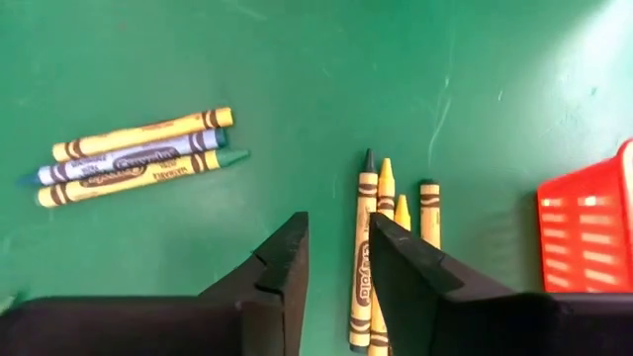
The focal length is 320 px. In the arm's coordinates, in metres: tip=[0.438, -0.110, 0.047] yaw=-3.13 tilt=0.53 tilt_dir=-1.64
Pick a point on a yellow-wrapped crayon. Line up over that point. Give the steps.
Yellow-wrapped crayon: pixel (368, 178)
Spot straight below the gripper: (331, 230)
Gap right in the picture ≈ 0.016 m
Gap up in the picture ≈ 0.024 m
Picture right, in the arm's axes = (cos(yaw), sin(yaw)) = (cos(-3.13), sin(-3.13)) = (-1.000, -0.012)
Picture up, in the arm's axes = (-sin(yaw), cos(yaw)) = (0.012, -1.000)
Move = gap right × picture right + gap up × picture up = 0.016 × (-1.000, -0.012) + 0.024 × (0.012, -1.000) = (-0.016, -0.024) m
Goal = tip + move = (0.438, -0.110) + (-0.016, -0.024) = (0.422, -0.134) m
Distance to move = √((-0.016)² + (-0.024)²) = 0.029 m
Already lined up (within 0.02 m)? 0.029 ≥ 0.02, so no
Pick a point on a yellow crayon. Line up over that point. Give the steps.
Yellow crayon: pixel (86, 146)
Spot straight below the gripper: (331, 230)
Gap right in the picture ≈ -0.111 m
Gap up in the picture ≈ 0.036 m
Picture right, in the arm's axes = (cos(yaw), sin(yaw)) = (cos(-3.13), sin(-3.13)) = (-1.000, -0.012)
Picture up, in the arm's axes = (-sin(yaw), cos(yaw)) = (0.012, -1.000)
Move = gap right × picture right + gap up × picture up = -0.111 × (-1.000, -0.012) + 0.036 × (0.012, -1.000) = (0.111, -0.035) m
Goal = tip + move = (0.438, -0.110) + (0.111, -0.035) = (0.549, -0.145) m
Distance to move = √(0.111² + (-0.035)²) = 0.116 m
Already lined up (within 0.02 m)? 0.116 ≥ 0.02, so no
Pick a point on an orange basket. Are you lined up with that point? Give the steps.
Orange basket: pixel (586, 199)
Spot straight below the gripper: (331, 230)
Gap right in the picture ≈ 0.099 m
Gap up in the picture ≈ 0.012 m
Picture right, in the arm's axes = (cos(yaw), sin(yaw)) = (cos(-3.13), sin(-3.13)) = (-1.000, -0.012)
Picture up, in the arm's axes = (-sin(yaw), cos(yaw)) = (0.012, -1.000)
Move = gap right × picture right + gap up × picture up = 0.099 × (-1.000, -0.012) + 0.012 × (0.012, -1.000) = (-0.099, -0.013) m
Goal = tip + move = (0.438, -0.110) + (-0.099, -0.013) = (0.339, -0.123) m
Distance to move = √((-0.099)² + (-0.013)²) = 0.100 m
Lined up (within 0.02 m)? 0.100 ≥ 0.02, so no
